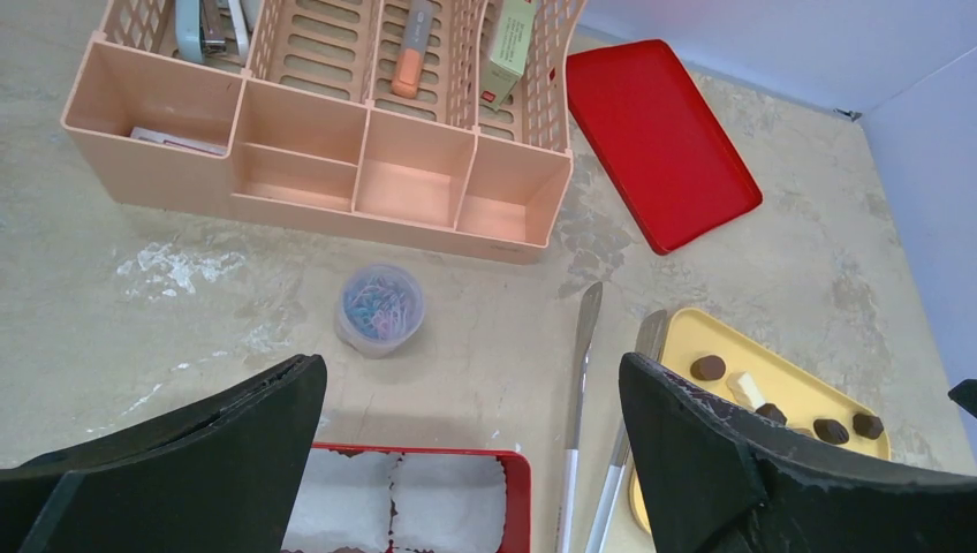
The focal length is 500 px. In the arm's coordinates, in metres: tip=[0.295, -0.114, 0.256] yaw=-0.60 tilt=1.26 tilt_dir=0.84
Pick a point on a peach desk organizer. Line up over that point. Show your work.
Peach desk organizer: at (432, 173)
Where the gripper would land: (359, 439)
Offset right in the picture ≈ 0.033 m
Offset up in the picture ≈ 0.212 m
Picture right, in the arm's axes = (cos(yaw), sin(yaw)) = (cos(-0.60), sin(-0.60)) = (0.825, -0.565)
Picture up, in the arm's axes = (-sin(yaw), cos(yaw)) = (0.565, 0.825)
Move = offset right × picture right + offset up × picture up = 0.033 × (0.825, -0.565) + 0.212 × (0.565, 0.825) = (0.147, 0.156) m
Target = tip + move = (0.295, -0.114) + (0.147, 0.156) = (0.442, 0.042) m
Distance to move = √(0.147² + 0.156²) = 0.214 m
Lined up before moving (within 0.02 m)? 0.214 ≥ 0.02, so no
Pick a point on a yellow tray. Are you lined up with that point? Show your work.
Yellow tray: at (701, 336)
Where the gripper would land: (359, 439)
Offset right in the picture ≈ 0.327 m
Offset up in the picture ≈ 0.110 m
Picture right, in the arm's axes = (cos(yaw), sin(yaw)) = (cos(-0.60), sin(-0.60)) = (0.825, -0.565)
Picture up, in the arm's axes = (-sin(yaw), cos(yaw)) = (0.565, 0.825)
Move = offset right × picture right + offset up × picture up = 0.327 × (0.825, -0.565) + 0.110 × (0.565, 0.825) = (0.332, -0.094) m
Target = tip + move = (0.295, -0.114) + (0.332, -0.094) = (0.627, -0.208) m
Distance to move = √(0.332² + (-0.094)²) = 0.345 m
Lined up (within 0.02 m)? 0.345 ≥ 0.02, so no
